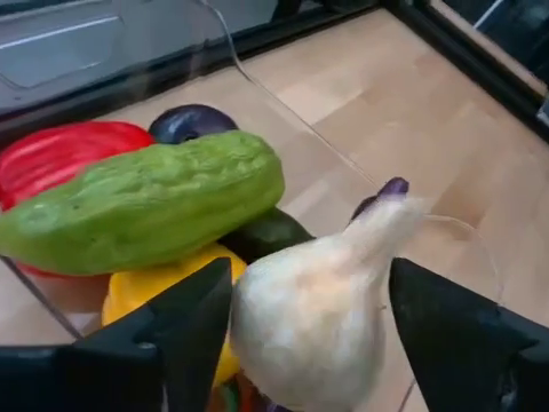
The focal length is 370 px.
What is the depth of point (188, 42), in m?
0.341
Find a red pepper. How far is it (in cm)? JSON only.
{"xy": [54, 155], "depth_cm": 17.3}
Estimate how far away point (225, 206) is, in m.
0.155
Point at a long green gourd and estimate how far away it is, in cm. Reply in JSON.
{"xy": [141, 206], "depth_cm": 12.9}
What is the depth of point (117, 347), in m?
0.057
